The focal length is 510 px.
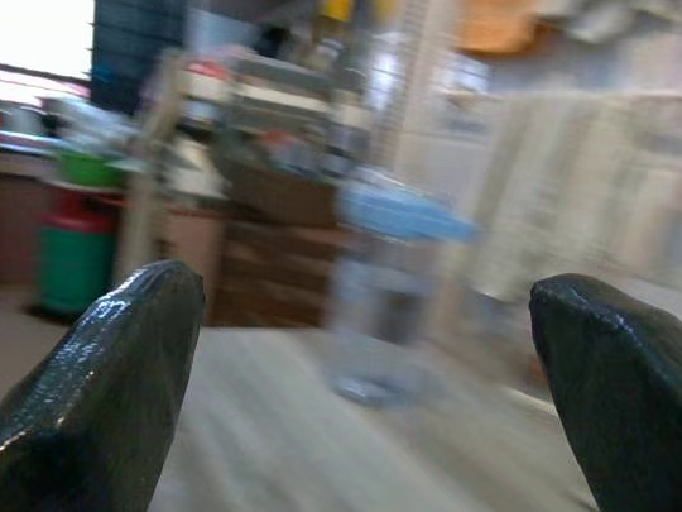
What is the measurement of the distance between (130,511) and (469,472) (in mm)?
331

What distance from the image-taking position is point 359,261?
0.42 meters

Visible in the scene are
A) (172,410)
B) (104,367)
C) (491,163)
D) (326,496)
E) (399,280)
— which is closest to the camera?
(104,367)

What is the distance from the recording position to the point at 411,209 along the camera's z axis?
0.40 metres

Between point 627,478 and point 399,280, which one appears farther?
point 399,280

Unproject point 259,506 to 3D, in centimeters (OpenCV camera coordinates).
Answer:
(-4.6, 14.2, 28.7)

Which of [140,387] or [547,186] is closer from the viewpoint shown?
[140,387]

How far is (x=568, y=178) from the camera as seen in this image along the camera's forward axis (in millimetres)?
844

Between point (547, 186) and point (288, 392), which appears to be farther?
point (547, 186)

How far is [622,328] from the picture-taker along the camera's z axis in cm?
7.3

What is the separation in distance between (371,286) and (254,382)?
0.425 feet

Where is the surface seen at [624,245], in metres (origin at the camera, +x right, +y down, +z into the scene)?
(0.417, -0.015, 0.771)

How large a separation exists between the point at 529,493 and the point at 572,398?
1.013ft

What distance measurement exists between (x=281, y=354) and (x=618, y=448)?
17.20 inches

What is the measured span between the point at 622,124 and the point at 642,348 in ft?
2.79

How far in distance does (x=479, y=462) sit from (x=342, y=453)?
0.336 ft

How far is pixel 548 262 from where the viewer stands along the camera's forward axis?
859mm

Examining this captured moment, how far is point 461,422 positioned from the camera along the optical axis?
426 mm

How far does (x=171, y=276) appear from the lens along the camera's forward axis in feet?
0.28

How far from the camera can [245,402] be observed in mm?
397

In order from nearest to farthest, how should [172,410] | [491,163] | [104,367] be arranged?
1. [104,367]
2. [172,410]
3. [491,163]

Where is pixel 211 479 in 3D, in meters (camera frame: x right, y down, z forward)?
(-0.077, 0.133, 0.301)

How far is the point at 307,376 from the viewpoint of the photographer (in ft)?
1.49
